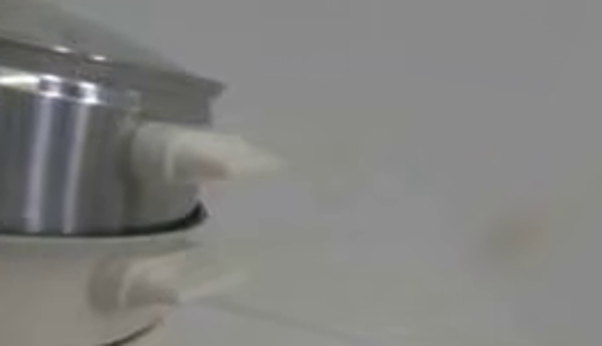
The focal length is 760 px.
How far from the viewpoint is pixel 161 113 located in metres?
0.366

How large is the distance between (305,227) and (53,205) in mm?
434

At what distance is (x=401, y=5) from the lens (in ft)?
2.364

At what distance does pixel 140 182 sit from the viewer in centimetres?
35.4

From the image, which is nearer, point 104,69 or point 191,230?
point 104,69

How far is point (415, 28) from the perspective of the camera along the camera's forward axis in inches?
28.28

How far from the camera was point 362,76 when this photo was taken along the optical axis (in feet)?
2.393

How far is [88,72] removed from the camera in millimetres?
328

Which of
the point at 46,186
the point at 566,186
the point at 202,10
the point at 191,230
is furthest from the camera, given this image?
the point at 202,10

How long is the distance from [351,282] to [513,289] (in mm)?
159

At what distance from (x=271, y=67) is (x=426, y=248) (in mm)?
226

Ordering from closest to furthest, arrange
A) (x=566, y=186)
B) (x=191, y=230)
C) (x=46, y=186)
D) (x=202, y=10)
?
(x=46, y=186)
(x=191, y=230)
(x=566, y=186)
(x=202, y=10)

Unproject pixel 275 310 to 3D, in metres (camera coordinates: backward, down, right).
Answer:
(-0.748, 0.136, -0.024)

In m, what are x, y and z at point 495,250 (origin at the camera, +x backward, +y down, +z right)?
(-0.710, 0.074, 0.188)

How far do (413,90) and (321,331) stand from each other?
0.815ft

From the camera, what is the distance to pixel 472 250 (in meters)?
0.714

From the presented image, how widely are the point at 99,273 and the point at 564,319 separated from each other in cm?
50.6

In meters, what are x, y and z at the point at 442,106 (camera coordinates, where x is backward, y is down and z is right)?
(-0.716, -0.062, 0.135)

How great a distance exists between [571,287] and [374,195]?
0.692ft

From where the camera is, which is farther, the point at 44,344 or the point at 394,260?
the point at 394,260

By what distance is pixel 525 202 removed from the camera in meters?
0.704

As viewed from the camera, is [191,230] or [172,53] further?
[172,53]

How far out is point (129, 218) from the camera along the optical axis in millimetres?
355
